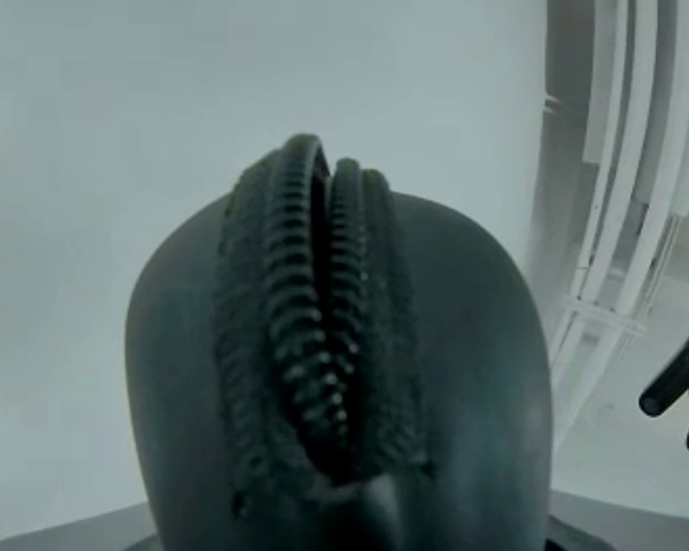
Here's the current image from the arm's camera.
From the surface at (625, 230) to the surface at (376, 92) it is one hundred thirty-five centimetres.
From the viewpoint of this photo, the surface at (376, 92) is sixty-one centimetres away.
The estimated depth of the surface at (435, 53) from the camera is sixty-eight centimetres.
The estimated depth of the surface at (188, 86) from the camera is forty centimetres.
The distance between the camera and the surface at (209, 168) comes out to forty-six centimetres.
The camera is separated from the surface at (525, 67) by ninety-six centimetres.
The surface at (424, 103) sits seventy-one centimetres from the camera.
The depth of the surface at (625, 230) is one hundred sixteen centimetres.
